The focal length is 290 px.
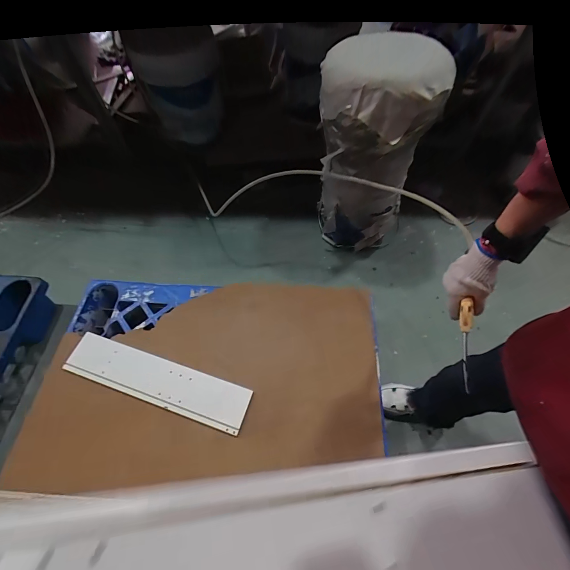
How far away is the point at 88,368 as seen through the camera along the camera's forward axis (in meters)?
0.852

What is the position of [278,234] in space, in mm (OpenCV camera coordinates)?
(-28, -224, 1280)

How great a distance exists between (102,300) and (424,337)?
115.2 cm

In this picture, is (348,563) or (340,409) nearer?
(348,563)

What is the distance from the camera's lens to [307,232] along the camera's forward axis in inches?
50.44

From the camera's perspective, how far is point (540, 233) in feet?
1.456

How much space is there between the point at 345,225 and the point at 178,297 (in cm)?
64.9

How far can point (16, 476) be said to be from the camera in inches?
29.70

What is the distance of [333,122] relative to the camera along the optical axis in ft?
2.643

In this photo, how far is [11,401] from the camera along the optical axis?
3.165 ft

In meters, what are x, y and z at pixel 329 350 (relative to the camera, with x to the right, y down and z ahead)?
(0.135, 0.198, 0.890)

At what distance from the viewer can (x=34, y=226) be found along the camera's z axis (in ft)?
4.116

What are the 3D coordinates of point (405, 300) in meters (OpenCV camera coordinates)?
(0.441, 0.058, 1.067)

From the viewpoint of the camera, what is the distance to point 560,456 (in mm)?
391

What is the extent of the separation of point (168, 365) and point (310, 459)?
0.474 metres

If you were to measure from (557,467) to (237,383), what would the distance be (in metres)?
0.666

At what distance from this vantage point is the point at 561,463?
393mm

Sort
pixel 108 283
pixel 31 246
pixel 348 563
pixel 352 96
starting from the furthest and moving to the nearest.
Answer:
pixel 31 246 → pixel 108 283 → pixel 352 96 → pixel 348 563

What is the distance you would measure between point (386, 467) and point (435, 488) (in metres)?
0.037

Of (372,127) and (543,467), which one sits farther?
(372,127)

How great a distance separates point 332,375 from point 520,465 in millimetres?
653

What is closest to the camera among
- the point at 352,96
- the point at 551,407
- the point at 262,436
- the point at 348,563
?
the point at 348,563
